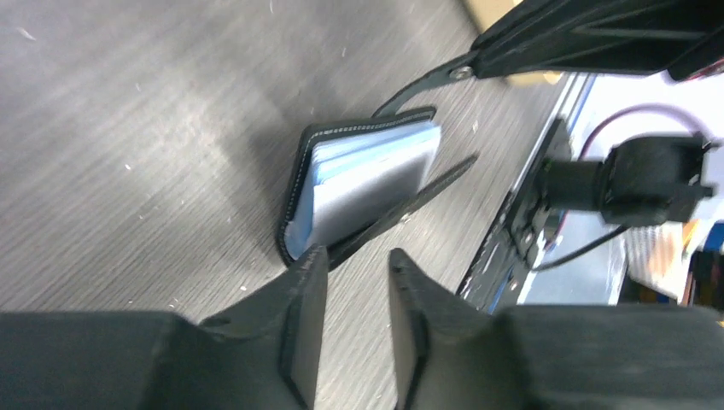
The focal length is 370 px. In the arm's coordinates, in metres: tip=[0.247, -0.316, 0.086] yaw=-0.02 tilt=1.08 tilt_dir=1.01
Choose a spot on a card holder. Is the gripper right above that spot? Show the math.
Card holder: at (320, 132)
Where the gripper would land: (273, 240)
Offset right in the image ≈ -0.003 m
Offset up in the image ≈ 0.050 m
Image right, in the arm's axes = (cos(yaw), sin(yaw)) = (cos(-0.02), sin(-0.02)) = (1.000, -0.020)
Image up, in the arm's axes = (-sin(yaw), cos(yaw)) = (0.020, 1.000)
Move = offset right × image right + offset up × image up = -0.003 × (1.000, -0.020) + 0.050 × (0.020, 1.000) = (-0.002, 0.050) m
New position = tip + move = (0.247, -0.316) + (-0.002, 0.050) = (0.245, -0.266) m
Distance to move = √((-0.002)² + 0.050²) = 0.050 m
Lined up (within 0.02 m)? 0.050 ≥ 0.02, so no
